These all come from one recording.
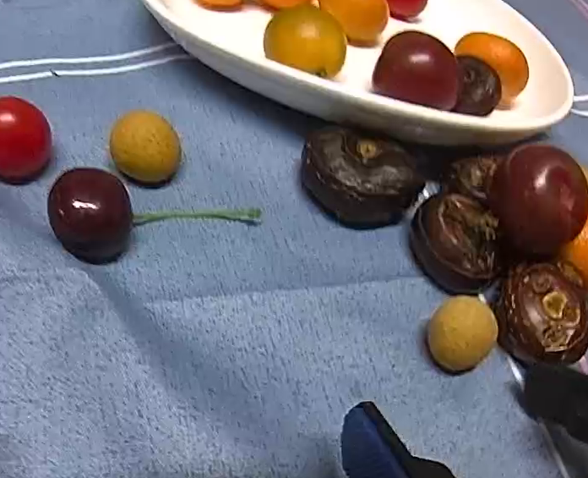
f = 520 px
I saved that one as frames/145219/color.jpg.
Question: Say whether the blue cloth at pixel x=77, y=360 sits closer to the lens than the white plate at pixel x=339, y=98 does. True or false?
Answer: True.

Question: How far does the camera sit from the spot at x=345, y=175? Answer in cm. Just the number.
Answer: 18.3

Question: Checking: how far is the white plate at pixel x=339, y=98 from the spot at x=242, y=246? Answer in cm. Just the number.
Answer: 6.5

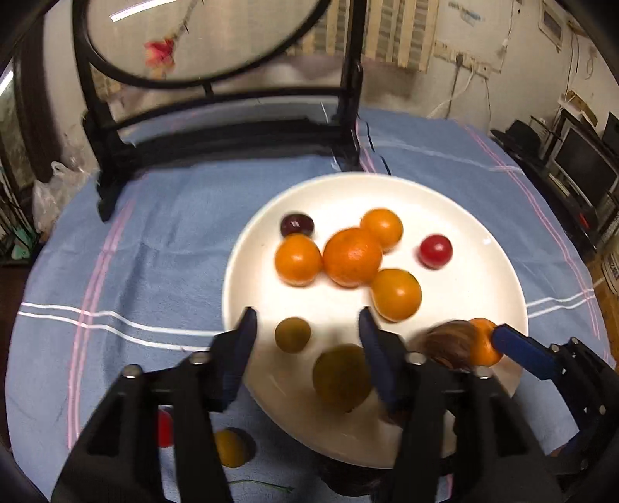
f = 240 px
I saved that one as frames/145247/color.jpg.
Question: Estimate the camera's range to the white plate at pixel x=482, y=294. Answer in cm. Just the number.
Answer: 17.8

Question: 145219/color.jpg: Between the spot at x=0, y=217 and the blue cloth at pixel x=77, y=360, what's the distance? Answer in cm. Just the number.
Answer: 6.0

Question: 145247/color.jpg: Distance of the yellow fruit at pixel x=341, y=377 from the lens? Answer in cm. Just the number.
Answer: 11.2

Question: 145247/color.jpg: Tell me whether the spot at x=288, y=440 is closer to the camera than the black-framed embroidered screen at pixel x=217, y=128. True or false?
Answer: True.

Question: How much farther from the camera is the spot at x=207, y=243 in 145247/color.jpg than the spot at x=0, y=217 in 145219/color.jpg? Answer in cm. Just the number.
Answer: 6.2

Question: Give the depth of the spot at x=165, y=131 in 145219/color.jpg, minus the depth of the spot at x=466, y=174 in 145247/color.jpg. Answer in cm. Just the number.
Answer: -14.1

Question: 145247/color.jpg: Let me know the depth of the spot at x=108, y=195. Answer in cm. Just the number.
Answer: 23.6

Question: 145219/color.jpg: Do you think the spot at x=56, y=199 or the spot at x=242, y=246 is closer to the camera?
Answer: spot at x=56, y=199

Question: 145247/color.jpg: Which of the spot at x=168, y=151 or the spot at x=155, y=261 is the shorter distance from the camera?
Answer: spot at x=155, y=261

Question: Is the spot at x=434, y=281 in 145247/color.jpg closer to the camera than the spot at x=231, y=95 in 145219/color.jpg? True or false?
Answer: True.

